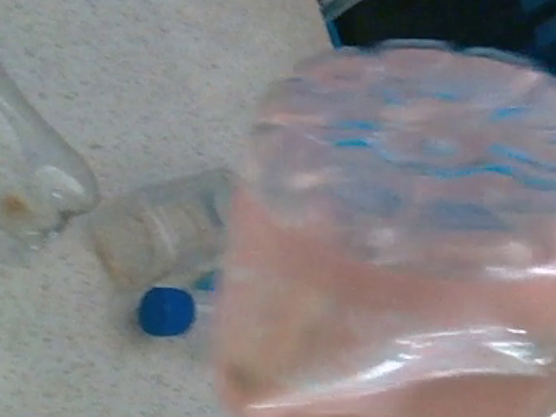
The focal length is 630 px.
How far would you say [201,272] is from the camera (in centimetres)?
43.0

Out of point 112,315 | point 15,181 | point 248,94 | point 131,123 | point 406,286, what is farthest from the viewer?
point 248,94

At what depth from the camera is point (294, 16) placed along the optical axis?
29.53 inches

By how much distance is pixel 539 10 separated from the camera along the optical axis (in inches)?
26.76

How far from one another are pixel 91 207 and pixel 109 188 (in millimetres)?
81

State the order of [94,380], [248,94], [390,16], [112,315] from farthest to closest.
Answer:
[390,16] > [248,94] > [112,315] > [94,380]

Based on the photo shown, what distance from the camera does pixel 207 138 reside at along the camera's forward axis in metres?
0.537

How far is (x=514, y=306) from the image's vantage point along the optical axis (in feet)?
0.298

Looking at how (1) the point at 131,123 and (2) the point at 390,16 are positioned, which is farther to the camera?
(2) the point at 390,16

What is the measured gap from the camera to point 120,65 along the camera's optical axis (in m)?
0.494

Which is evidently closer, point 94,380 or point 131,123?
point 94,380

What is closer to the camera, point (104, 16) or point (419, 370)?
point (419, 370)

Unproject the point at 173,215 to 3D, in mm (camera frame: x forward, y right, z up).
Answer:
(393, -64, -5)

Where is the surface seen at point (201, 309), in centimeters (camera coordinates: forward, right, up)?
(41.1, -5.0, -6.6)

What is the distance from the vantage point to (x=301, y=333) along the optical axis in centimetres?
9.7

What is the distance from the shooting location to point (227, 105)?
57.8 cm

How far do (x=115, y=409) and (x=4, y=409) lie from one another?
0.219 ft

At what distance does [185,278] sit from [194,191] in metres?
0.058

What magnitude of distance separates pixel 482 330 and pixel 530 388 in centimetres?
1.5

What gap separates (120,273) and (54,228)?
0.192 feet

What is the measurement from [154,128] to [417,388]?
1.392 ft

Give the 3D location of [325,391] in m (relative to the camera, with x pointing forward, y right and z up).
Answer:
(0.096, 0.007, -0.028)

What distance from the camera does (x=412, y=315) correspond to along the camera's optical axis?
3.59 inches
